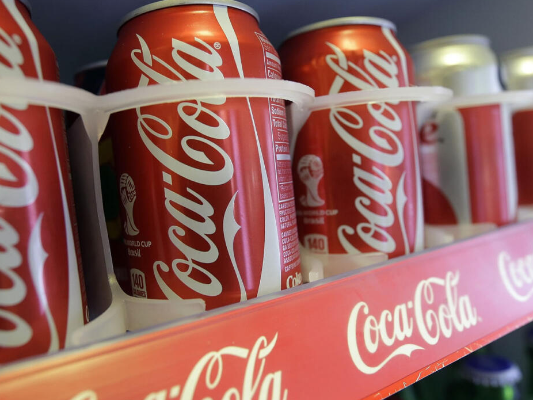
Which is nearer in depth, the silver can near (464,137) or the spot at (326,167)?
The spot at (326,167)

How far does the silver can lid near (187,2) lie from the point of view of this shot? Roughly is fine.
About 8 in

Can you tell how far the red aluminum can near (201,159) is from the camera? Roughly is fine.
About 7 in

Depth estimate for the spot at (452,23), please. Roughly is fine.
About 16 in

